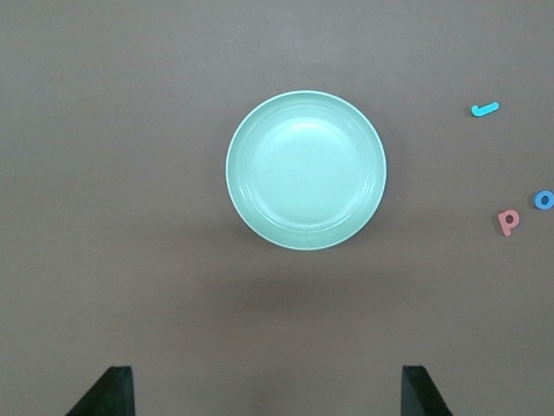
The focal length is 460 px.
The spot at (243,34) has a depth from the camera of 56 cm.
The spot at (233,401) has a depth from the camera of 65 cm.
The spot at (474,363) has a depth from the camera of 62 cm.
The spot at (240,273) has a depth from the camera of 61 cm.
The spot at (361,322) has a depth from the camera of 62 cm.
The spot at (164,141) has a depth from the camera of 59 cm.
